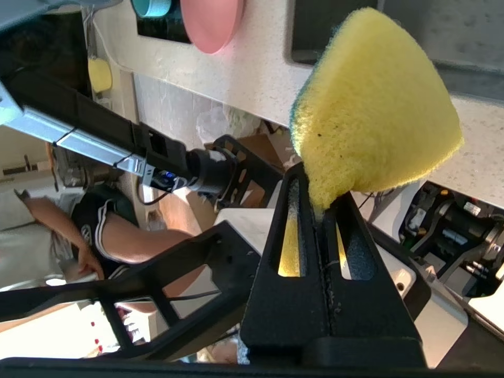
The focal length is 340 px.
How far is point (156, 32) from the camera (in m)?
0.849
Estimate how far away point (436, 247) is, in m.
1.027
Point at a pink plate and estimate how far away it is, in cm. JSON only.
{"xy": [212, 16], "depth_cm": 63.8}
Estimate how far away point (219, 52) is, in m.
0.663
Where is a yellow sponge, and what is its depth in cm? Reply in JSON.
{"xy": [376, 132], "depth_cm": 11.0}
